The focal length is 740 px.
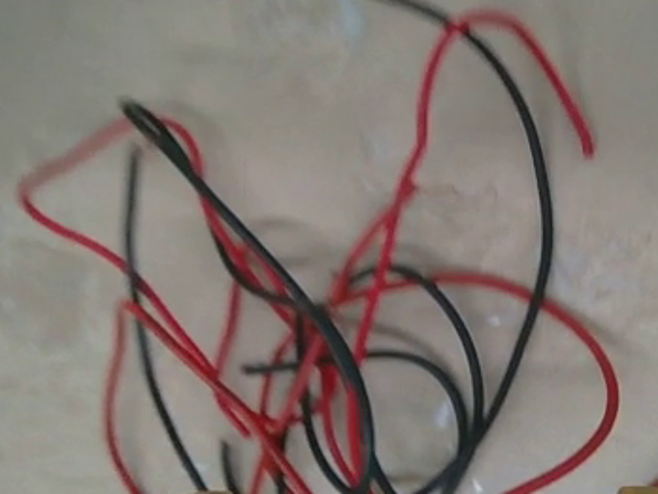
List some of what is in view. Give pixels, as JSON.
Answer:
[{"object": "cables", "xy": [359, 393]}]

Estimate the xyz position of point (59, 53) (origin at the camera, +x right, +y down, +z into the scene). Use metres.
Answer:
(-0.103, -0.075, 0.302)

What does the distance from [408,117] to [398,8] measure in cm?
3.5

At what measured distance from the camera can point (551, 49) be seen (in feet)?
0.703

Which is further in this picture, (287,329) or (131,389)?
(131,389)

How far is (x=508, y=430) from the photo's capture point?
22.1 cm

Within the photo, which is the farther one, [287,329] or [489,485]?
[287,329]

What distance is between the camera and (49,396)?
1.003 ft

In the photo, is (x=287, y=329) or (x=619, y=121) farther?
(x=287, y=329)

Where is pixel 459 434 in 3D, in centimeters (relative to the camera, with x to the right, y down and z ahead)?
(4.1, 5.8, 22.8)

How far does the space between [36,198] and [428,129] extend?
16.5 cm

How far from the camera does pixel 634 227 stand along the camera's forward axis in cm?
20.3

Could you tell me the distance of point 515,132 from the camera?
219 mm

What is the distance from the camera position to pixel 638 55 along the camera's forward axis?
20.3 cm

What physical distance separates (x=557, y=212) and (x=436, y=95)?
53 mm

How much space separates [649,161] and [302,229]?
0.371ft

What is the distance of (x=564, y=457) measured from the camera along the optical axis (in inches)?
8.38

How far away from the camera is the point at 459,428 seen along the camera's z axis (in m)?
0.227
